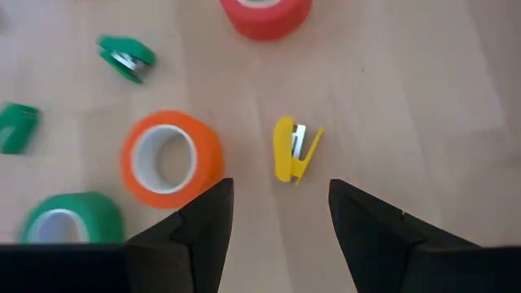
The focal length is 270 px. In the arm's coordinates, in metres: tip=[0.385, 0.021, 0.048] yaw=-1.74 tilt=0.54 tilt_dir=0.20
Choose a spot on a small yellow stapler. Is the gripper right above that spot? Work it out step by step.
Small yellow stapler: at (293, 150)
Spot straight below the gripper: (296, 187)
Gap right in the image: about -0.001 m
Gap up in the image: about 0.021 m
Image right, in the arm's axes = (cos(yaw), sin(yaw)) = (cos(-1.74), sin(-1.74)) = (-0.168, -0.986)
Image up, in the arm's axes = (-sin(yaw), cos(yaw)) = (0.986, -0.168)
Move = gap right * image right + gap up * image up = -0.001 * (-0.168, -0.986) + 0.021 * (0.986, -0.168) = (0.021, -0.003) m
New position = tip + move = (0.385, 0.021) + (0.021, -0.003) = (0.406, 0.018) m
Length of the move = sqrt(0.021^2 + (-0.003)^2) = 0.021 m
Lined up (within 0.02 m)? 0.021 >= 0.02, so no
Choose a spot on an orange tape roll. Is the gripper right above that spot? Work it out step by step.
Orange tape roll: at (172, 158)
Spot straight below the gripper: (296, 187)
Gap right in the image: about -0.087 m
Gap up in the image: about 0.020 m
Image right, in the arm's axes = (cos(yaw), sin(yaw)) = (cos(-1.74), sin(-1.74)) = (-0.168, -0.986)
Image up, in the arm's axes = (-sin(yaw), cos(yaw)) = (0.986, -0.168)
Move = gap right * image right + gap up * image up = -0.087 * (-0.168, -0.986) + 0.020 * (0.986, -0.168) = (0.034, 0.082) m
New position = tip + move = (0.385, 0.021) + (0.034, 0.082) = (0.419, 0.103) m
Length of the move = sqrt(0.034^2 + 0.082^2) = 0.089 m
Lined up (within 0.02 m)? 0.089 >= 0.02, so no
